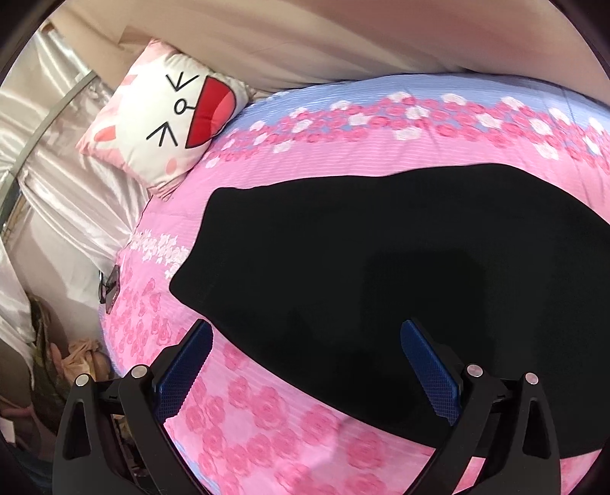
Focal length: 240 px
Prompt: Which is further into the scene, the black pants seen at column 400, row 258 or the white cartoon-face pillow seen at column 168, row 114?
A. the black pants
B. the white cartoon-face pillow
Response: B

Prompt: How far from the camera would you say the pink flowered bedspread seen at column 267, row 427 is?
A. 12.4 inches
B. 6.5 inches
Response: B

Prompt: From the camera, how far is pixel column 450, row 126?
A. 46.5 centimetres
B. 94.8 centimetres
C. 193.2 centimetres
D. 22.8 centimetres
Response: D

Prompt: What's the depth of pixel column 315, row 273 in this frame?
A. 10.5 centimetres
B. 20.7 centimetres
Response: B

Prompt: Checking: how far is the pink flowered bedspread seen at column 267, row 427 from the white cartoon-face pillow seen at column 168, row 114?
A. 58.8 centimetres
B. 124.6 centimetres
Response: A

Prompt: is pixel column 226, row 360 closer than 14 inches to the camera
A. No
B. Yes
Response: B

